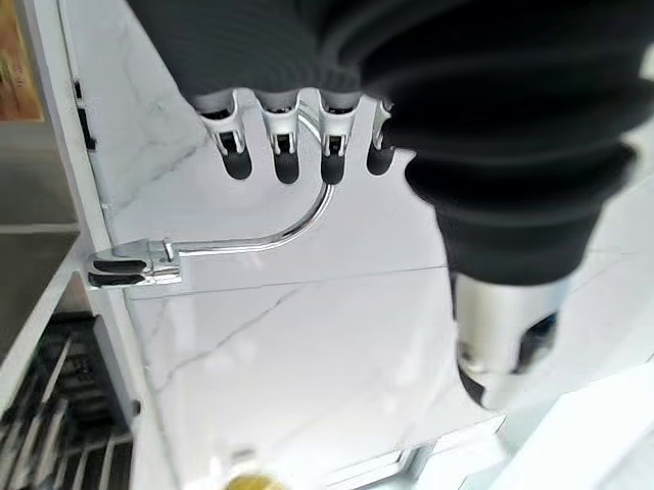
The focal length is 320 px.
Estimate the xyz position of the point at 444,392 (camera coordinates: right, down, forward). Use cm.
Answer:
(37.7, 44.3, 106.4)

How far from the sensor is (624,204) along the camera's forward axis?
0.89m

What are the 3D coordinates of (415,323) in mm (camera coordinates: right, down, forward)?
(217, 161, 821)

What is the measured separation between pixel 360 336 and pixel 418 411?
1.644 ft

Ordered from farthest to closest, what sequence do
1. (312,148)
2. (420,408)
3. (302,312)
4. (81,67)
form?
(420,408), (302,312), (312,148), (81,67)

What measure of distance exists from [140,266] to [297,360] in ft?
1.50

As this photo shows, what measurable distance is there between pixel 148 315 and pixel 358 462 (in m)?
0.92

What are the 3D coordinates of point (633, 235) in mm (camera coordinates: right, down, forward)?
(939, -78, 980)

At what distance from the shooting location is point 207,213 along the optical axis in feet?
1.62

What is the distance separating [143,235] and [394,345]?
633 millimetres

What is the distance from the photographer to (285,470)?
0.96m

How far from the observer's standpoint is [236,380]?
698mm

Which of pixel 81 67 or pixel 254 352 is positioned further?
pixel 254 352

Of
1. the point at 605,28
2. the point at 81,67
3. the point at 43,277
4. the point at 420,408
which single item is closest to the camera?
the point at 605,28

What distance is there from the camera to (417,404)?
3.429 ft

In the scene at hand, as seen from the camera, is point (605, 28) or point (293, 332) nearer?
point (605, 28)

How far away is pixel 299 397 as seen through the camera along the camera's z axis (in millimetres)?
808

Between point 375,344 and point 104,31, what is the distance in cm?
74.7

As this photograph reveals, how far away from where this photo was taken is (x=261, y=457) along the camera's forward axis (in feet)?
2.89

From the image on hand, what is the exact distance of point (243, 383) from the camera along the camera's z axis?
709 millimetres

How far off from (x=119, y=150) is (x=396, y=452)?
1255 millimetres

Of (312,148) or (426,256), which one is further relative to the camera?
(426,256)

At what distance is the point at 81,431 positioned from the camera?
1.352 feet
